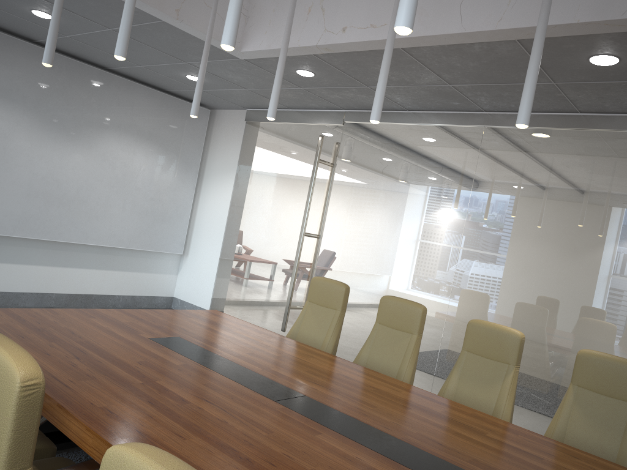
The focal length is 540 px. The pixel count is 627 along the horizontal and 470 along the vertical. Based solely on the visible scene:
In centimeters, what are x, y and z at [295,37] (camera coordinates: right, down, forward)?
(-17, -188, 515)

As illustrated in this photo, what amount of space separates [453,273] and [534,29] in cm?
306

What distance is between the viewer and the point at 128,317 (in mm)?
4164

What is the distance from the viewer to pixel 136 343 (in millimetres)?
3514

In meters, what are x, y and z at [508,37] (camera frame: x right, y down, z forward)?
(1.43, -1.45, 3.98)

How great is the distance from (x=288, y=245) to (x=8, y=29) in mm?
4446

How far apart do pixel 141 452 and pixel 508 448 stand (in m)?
2.47

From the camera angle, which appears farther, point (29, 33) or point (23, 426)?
point (29, 33)

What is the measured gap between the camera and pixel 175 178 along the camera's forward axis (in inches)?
347

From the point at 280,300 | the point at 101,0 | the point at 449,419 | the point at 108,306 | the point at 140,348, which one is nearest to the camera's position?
the point at 449,419

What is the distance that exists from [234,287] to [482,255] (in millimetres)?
3989

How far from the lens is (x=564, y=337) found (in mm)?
5376

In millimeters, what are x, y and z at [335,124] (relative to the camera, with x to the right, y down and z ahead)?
(300, -1527, 7500)

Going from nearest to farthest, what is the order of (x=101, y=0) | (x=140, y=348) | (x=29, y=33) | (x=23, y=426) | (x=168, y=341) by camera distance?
(x=23, y=426) < (x=140, y=348) < (x=168, y=341) < (x=101, y=0) < (x=29, y=33)

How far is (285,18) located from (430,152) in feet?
7.83

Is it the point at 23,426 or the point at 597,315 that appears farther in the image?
the point at 597,315

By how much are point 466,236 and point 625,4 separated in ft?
10.3

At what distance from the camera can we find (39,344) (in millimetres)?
3087

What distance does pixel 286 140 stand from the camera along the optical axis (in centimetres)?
809

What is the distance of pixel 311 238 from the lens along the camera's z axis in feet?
24.8

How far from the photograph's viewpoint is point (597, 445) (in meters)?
3.45

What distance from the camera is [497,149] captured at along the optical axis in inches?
237
